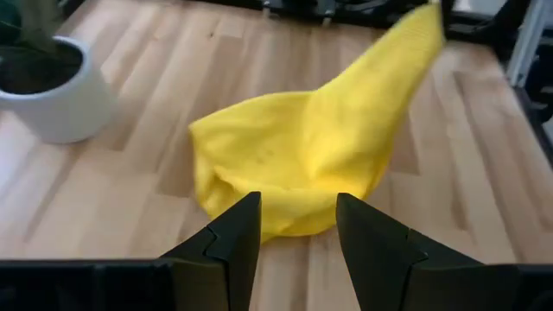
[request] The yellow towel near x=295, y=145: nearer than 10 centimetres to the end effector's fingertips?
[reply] no
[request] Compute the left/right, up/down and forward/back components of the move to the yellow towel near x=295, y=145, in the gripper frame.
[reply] 0.8 centimetres right, then 4.2 centimetres down, then 21.4 centimetres forward
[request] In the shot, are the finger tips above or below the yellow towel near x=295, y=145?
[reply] below
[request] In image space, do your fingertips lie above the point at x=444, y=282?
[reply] yes
